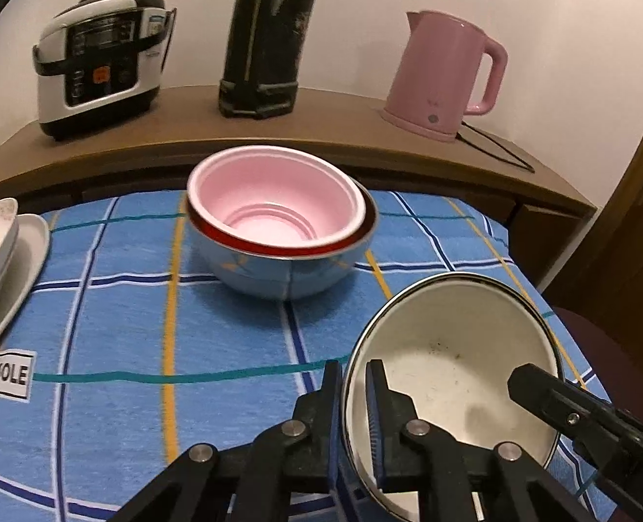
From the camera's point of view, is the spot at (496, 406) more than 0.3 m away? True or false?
False.
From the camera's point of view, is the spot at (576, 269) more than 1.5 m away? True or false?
False.
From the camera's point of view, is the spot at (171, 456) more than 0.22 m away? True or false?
False.
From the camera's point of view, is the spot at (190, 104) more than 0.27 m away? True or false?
True.
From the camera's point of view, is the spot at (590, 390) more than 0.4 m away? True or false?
False.
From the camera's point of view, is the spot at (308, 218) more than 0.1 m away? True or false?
True.
